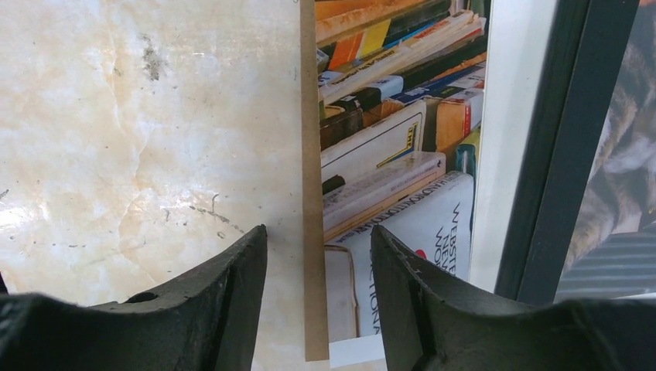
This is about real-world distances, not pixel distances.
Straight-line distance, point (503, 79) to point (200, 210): 14.3 cm.
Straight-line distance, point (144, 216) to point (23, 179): 4.6 cm.
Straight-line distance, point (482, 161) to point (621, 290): 12.7 cm.
